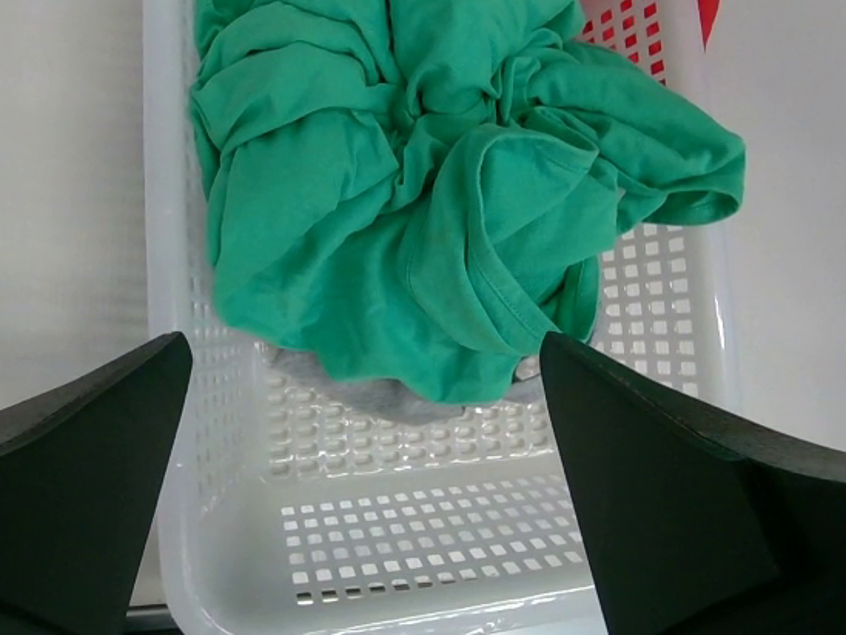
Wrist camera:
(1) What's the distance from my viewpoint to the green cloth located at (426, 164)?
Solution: The green cloth sits 262 mm from the camera.
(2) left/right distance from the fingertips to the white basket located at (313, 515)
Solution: With respect to the gripper tips, the lateral displacement of the white basket is 28 mm left.
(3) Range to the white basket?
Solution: Looking through the camera, the white basket is about 314 mm away.
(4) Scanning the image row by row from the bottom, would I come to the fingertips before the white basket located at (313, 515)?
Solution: No.
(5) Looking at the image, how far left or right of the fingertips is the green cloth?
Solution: The lateral shift required before the jaws line up with the green cloth is 25 mm right.
